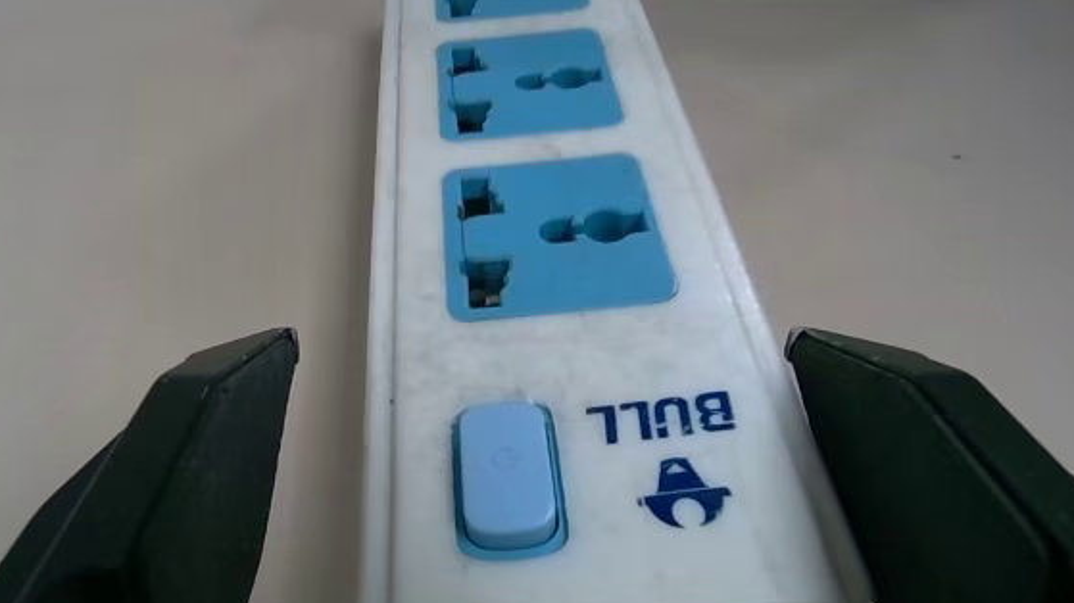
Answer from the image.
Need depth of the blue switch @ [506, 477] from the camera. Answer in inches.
Approximately 3.5 inches
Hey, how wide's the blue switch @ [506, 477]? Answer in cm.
Approximately 1.3 centimeters
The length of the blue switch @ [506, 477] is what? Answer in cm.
Approximately 1.9 centimeters
